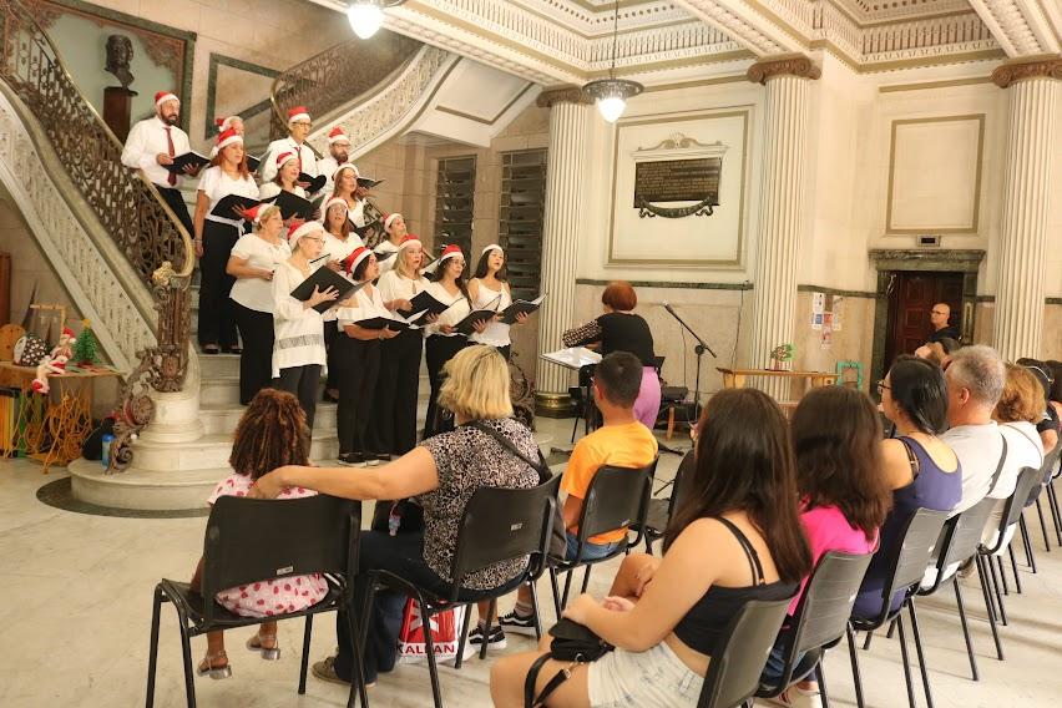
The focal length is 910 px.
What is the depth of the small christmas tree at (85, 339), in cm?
636.3
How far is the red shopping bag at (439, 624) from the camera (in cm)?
322.3
